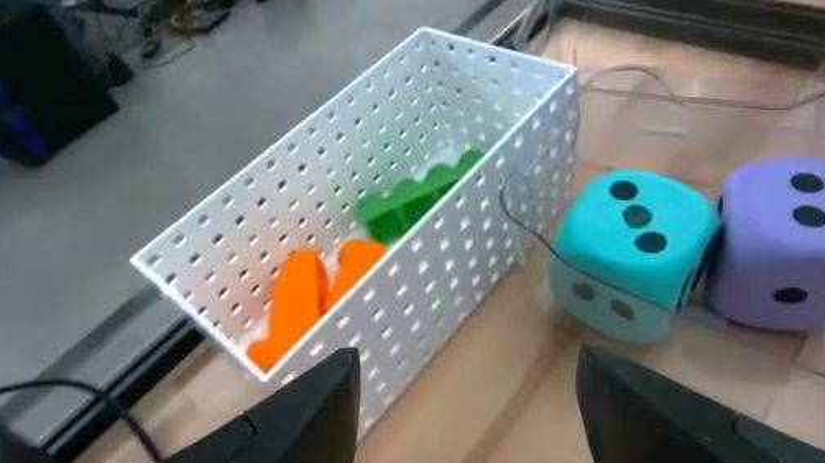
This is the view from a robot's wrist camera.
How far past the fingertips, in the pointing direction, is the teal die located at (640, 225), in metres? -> 0.21
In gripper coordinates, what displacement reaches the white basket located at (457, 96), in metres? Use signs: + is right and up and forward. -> 0.02, 0.04, 0.38
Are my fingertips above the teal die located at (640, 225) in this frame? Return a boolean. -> false
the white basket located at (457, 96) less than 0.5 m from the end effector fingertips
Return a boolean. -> true
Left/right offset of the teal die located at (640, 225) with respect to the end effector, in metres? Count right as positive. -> 0.12
